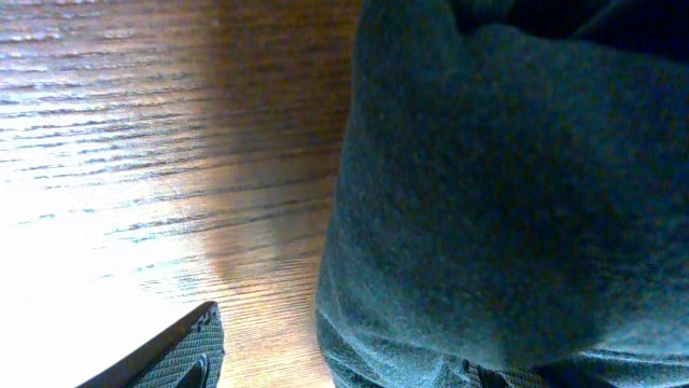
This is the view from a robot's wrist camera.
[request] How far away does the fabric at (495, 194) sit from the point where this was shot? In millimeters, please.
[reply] about 57 mm
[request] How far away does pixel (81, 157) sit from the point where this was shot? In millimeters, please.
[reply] about 69 mm
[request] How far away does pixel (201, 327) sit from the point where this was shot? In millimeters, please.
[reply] about 83 mm
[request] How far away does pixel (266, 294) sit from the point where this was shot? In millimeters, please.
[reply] about 107 mm
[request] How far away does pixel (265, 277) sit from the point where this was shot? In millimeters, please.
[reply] about 103 mm
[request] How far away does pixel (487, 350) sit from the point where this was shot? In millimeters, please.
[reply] about 65 mm
